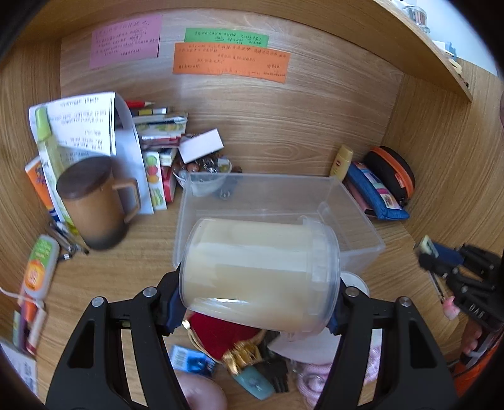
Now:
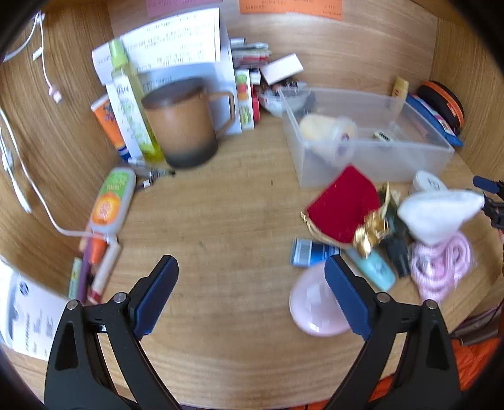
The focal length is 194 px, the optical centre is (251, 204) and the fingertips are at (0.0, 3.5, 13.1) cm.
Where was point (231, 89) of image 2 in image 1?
[140, 172]
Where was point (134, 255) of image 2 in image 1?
[56, 323]
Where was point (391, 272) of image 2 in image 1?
[268, 386]
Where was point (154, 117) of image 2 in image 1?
[65, 202]
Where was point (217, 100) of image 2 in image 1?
[123, 187]
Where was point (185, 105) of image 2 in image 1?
[86, 199]
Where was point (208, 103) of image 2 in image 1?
[112, 192]
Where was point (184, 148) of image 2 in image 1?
[92, 234]
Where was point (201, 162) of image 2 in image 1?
[109, 246]
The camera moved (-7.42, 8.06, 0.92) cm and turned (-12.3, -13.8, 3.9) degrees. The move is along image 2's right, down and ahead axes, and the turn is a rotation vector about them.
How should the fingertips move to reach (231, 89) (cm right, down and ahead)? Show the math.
Match in image 1: (140, 172)
Lens distortion: too large to triangulate
Estimated depth ≈ 25.6 cm
Right of the camera ≈ -3.1 cm
Down from the camera ≈ -17.4 cm
From the fingertips = (right, down, depth) - fingertips = (-3.1, -17.4, 25.6) - (0.0, 3.5, 13.1) = (-3.1, -20.9, 12.5) cm
Between the fingers? no
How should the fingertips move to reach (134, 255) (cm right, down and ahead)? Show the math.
Match in image 1: (56, 323)
Lens distortion: too large to triangulate
Estimated depth ≈ 19.2 cm
Right of the camera ≈ -13.7 cm
Down from the camera ≈ 6.0 cm
From the fingertips = (right, down, depth) - fingertips = (-13.7, 6.0, 19.2) - (0.0, 3.5, 13.1) = (-13.7, 2.5, 6.1) cm
Between the fingers? no
